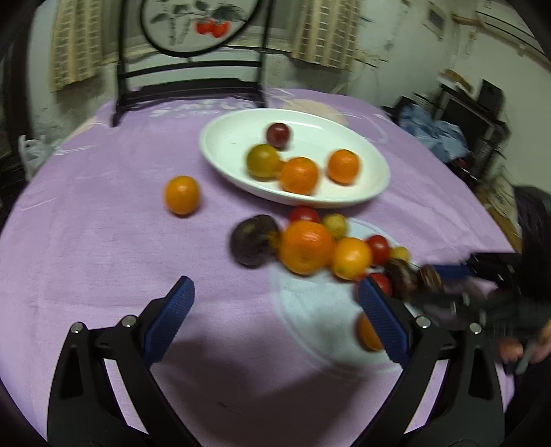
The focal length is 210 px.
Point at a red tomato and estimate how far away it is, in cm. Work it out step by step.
Position in the image: (301, 213)
Edges: (290, 213), (318, 215)
Size in the image = √((318 − 290)² + (215 − 213)²) = 28 px
Real size ≈ 2.5 cm
Depth = focal length × real size / size in the image = 210 × 2.5 / 28 = 18.8 cm
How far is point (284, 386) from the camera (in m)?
0.105
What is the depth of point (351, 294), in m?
0.162
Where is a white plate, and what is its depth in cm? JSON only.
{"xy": [226, 140], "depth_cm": 28.6}
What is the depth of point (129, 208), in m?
0.183
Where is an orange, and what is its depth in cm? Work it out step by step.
Position in the image: (307, 246)
Edges: (299, 274), (312, 222)
Size in the image = √((312 − 299)² + (274 − 222)²) = 54 px
Real size ≈ 4.2 cm
Depth = focal length × real size / size in the image = 210 × 4.2 / 54 = 16.3 cm
